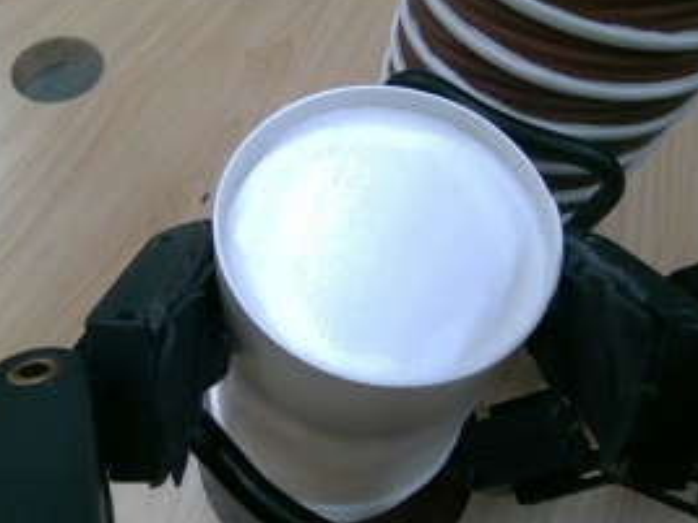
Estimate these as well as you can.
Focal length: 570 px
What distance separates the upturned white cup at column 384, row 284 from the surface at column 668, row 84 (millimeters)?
The Euclidean distance from the upturned white cup at column 384, row 284 to the surface at column 668, row 84 measures 90mm.
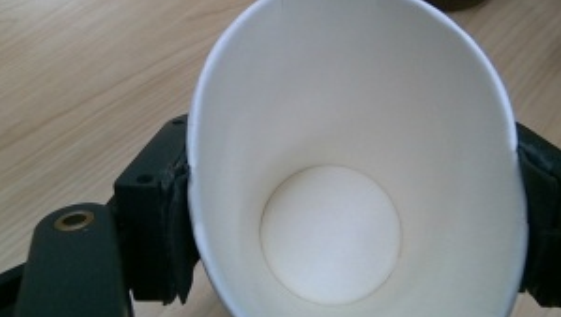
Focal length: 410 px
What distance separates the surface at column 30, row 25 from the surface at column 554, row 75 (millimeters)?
The Euclidean distance from the surface at column 30, row 25 to the surface at column 554, row 75 measures 304mm.
